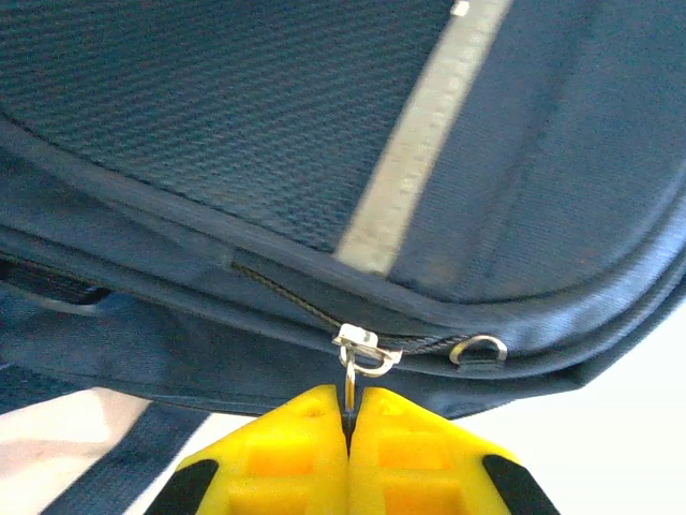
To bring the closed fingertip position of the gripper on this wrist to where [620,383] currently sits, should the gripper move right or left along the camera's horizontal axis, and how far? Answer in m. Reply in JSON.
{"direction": "right", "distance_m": 0.147}

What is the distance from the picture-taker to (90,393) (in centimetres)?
18.3

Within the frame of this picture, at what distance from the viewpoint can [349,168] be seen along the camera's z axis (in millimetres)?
109

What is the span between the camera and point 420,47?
0.114 metres

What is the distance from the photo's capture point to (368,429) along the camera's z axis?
72 mm

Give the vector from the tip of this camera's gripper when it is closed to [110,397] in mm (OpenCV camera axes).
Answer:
(-104, 27, 90)

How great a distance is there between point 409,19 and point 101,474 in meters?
0.207

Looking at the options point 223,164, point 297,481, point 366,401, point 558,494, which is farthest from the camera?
point 558,494

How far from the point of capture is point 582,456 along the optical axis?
0.712 ft

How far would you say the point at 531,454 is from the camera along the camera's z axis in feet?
0.698

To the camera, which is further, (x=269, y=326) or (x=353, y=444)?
(x=269, y=326)

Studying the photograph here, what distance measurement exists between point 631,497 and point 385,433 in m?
0.228

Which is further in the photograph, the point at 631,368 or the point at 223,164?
the point at 631,368

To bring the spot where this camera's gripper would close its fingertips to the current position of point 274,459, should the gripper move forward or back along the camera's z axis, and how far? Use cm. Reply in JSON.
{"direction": "back", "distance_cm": 2.1}

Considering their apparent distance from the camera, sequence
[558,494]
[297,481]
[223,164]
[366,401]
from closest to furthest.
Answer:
[297,481]
[366,401]
[223,164]
[558,494]

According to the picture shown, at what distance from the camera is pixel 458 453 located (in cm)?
6.5

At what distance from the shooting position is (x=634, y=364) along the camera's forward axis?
0.740 feet

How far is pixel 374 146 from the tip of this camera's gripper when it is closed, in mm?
66

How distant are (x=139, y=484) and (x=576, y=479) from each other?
0.212 meters

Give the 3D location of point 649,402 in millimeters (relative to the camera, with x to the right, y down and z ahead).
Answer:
(165, 79, 225)

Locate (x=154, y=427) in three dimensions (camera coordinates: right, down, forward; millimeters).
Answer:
(-83, 75, 184)

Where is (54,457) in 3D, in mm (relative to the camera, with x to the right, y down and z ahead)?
(-124, 86, 179)

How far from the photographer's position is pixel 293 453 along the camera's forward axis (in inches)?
2.85

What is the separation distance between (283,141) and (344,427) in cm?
6.9

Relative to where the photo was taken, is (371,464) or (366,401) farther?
(366,401)

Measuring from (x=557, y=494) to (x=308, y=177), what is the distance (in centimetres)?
21.3

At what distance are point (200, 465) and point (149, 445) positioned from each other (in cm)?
14.6
